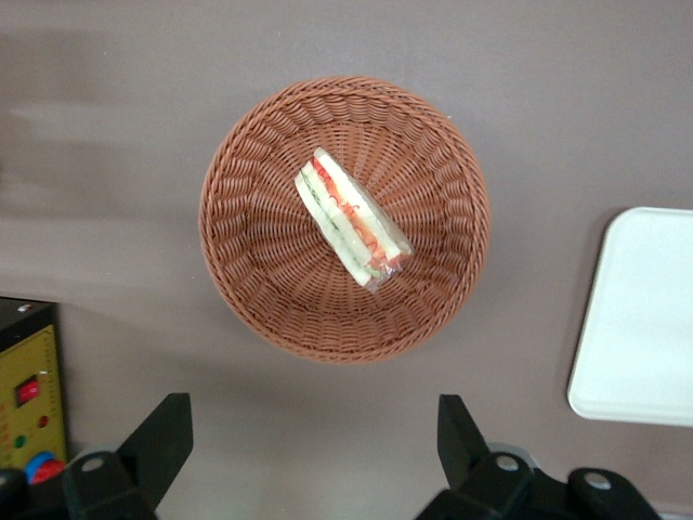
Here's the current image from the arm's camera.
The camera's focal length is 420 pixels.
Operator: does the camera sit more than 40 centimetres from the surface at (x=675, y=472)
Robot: Yes
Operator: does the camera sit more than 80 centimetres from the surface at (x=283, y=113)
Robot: No
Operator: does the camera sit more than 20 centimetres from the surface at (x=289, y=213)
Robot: Yes
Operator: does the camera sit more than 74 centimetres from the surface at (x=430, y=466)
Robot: No
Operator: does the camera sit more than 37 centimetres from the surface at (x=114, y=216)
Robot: Yes
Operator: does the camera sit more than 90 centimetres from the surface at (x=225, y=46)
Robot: No
